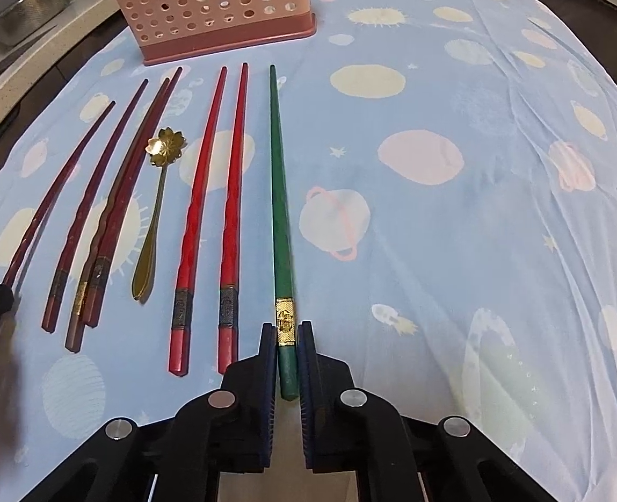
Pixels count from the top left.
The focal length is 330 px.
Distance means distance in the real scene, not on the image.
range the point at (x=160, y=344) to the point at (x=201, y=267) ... 4.3 cm.
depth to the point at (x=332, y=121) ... 19.7 cm.
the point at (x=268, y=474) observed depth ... 10.8 cm.
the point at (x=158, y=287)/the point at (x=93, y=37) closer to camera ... The point at (x=158, y=287).
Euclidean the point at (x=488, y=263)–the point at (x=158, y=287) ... 16.1 cm.
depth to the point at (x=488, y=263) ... 14.1 cm.
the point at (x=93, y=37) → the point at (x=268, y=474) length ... 67.0 cm.
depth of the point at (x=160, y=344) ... 13.9 cm.
